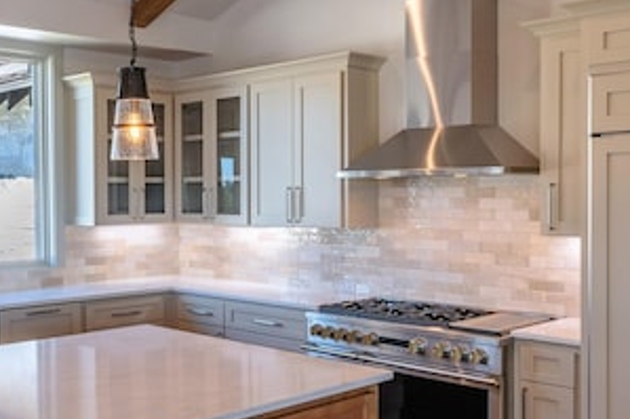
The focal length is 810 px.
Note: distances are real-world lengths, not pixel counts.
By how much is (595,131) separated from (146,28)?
3.15m

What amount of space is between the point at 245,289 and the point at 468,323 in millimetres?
1744

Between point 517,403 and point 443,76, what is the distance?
1747 millimetres

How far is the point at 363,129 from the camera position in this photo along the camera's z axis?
16.6ft

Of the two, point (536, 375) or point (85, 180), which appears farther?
point (85, 180)

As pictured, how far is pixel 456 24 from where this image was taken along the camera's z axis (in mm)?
4520

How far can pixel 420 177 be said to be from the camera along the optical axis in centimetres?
497

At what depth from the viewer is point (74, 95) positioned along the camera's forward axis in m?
5.46

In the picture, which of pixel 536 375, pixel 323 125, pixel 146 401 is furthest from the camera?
pixel 323 125

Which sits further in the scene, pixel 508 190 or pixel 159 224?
pixel 159 224

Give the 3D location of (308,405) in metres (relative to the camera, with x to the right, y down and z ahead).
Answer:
(-0.03, 0.64, 2.66)

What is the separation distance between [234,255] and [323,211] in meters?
1.16

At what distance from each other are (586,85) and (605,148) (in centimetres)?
29

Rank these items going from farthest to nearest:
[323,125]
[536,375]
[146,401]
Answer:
1. [323,125]
2. [536,375]
3. [146,401]

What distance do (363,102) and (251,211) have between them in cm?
102

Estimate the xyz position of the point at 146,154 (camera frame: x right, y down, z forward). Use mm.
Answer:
(-552, -180, 2583)

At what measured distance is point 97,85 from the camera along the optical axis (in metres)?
5.30

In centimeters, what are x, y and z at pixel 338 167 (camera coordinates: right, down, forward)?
(13, -25, 495)

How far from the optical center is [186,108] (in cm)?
579

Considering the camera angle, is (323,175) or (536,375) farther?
(323,175)

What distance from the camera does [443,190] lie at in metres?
4.87

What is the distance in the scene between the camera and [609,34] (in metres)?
3.60

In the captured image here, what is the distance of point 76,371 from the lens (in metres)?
2.71
